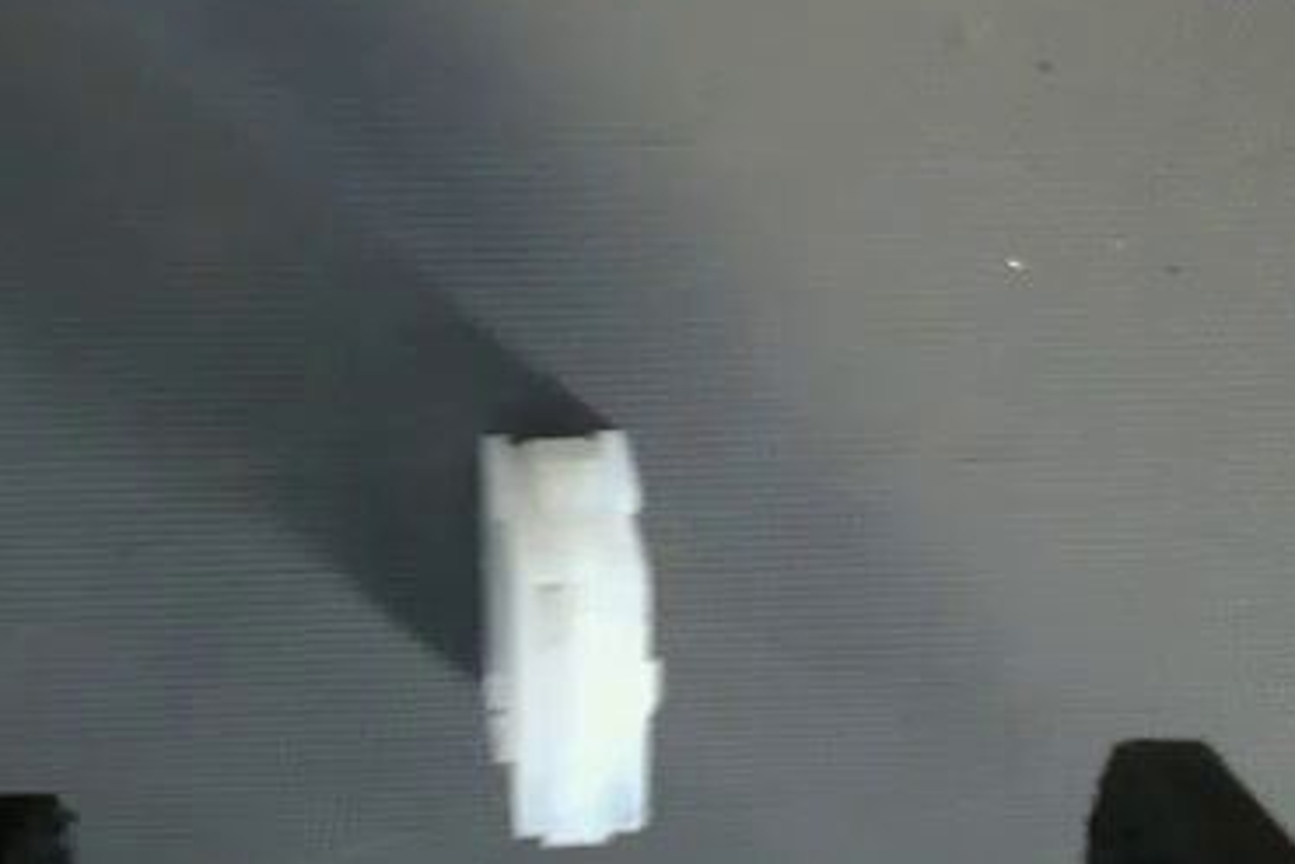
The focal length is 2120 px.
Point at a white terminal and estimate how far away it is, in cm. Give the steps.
Location: (568, 680)
Edges: (568, 439), (574, 845)
Size in the image = sqrt((574 - 568)**2 + (845 - 439)**2) = 406 px
Real size ~ 3.1 cm
Distance = focal length * real size / size in the image = 2120 * 3.1 / 406 = 16.2 cm
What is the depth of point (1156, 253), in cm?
17.5
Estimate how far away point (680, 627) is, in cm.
18.4
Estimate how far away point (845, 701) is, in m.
0.188
